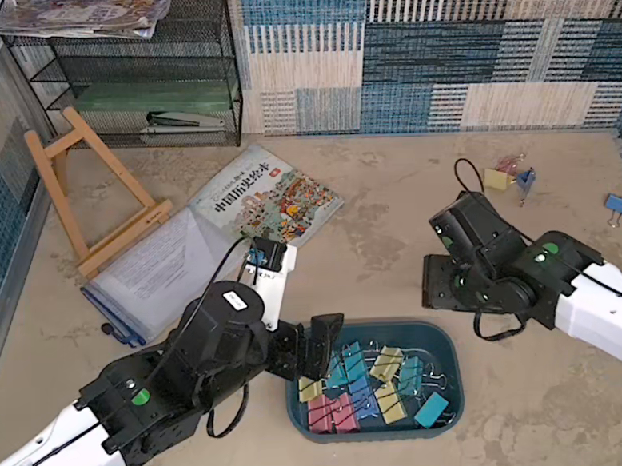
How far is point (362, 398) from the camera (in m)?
0.857
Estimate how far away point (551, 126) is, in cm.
126.1
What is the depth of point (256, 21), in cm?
105.9
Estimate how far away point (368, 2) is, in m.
1.036
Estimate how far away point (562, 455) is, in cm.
84.1
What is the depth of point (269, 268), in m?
0.620
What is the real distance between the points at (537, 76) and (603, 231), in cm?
31.7
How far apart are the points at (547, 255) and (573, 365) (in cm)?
44.1
